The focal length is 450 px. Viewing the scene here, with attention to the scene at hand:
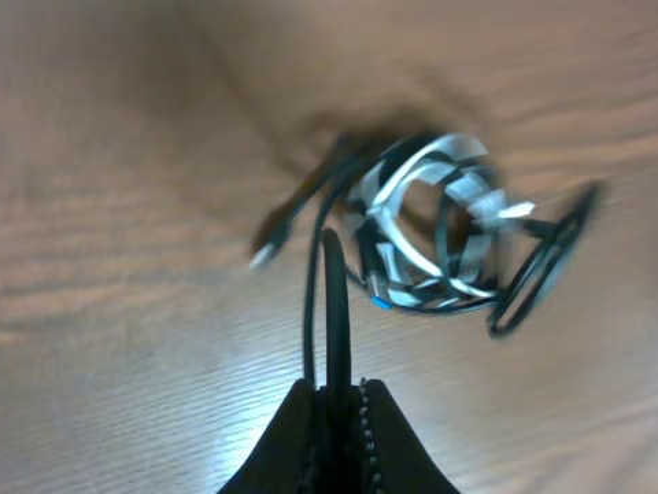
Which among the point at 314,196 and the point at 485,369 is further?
the point at 485,369

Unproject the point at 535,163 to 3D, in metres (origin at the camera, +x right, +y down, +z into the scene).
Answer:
(0.140, -0.056, 0.297)

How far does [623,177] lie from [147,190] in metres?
0.318

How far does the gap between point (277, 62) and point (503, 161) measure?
157mm

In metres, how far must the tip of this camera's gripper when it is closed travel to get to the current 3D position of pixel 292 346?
0.170

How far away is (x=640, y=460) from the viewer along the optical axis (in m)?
0.313

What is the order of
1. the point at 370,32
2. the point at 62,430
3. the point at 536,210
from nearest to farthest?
the point at 62,430 < the point at 370,32 < the point at 536,210

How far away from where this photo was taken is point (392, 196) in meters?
0.263

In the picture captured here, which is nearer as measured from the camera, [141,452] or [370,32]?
[141,452]

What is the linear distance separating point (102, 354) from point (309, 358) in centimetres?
11.3

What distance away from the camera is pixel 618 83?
1.022ft

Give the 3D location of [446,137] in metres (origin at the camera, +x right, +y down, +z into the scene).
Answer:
(0.074, -0.069, 0.280)

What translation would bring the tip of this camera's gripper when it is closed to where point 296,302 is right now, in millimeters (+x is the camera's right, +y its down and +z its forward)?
(-20, -1, 167)

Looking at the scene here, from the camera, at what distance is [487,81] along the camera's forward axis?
0.950 feet

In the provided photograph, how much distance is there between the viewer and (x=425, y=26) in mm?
281

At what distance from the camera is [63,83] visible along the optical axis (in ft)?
0.781

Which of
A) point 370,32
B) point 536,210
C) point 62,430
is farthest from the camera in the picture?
point 536,210

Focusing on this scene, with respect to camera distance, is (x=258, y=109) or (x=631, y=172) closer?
(x=258, y=109)

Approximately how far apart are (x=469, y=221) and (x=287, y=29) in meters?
0.162

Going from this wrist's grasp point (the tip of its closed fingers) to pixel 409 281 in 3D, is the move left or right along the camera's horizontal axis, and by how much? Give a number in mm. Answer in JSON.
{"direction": "right", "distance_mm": 48}

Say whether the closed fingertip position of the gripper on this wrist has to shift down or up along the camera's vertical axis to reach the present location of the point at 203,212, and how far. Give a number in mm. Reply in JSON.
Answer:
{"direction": "up", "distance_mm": 53}

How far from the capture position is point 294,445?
67 mm

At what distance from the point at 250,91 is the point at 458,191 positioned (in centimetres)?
14.0

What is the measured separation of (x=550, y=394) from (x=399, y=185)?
178mm

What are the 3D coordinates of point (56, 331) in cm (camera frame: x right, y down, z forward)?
(-14.3, 4.4, 23.6)

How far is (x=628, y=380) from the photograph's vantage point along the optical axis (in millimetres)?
311

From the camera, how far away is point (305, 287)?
0.864 ft
